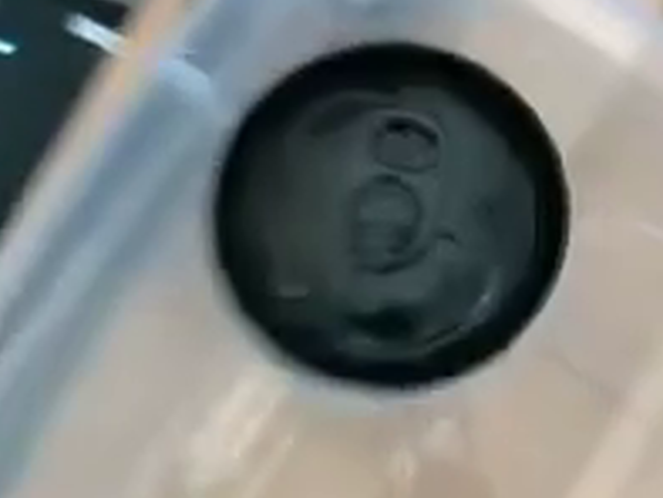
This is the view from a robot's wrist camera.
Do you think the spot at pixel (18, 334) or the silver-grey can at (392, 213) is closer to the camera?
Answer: The silver-grey can at (392, 213)
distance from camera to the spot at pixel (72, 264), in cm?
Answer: About 31.5 cm
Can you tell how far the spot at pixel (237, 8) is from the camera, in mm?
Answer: About 325 mm
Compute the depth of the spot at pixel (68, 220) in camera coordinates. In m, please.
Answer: About 0.310 m
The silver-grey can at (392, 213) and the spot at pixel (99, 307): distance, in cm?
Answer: About 16.2 cm
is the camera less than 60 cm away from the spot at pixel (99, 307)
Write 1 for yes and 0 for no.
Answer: 1
